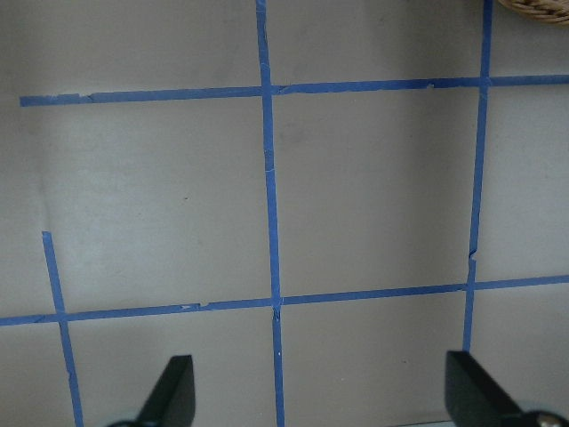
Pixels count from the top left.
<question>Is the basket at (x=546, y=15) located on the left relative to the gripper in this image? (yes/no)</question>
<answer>No</answer>
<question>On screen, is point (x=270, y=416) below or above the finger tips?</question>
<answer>Below</answer>
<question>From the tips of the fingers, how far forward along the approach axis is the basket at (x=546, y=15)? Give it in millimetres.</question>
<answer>227</answer>
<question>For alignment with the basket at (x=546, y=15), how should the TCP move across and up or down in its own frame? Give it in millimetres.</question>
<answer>right 216, up 212</answer>
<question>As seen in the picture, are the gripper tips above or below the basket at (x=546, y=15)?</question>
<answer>Below</answer>
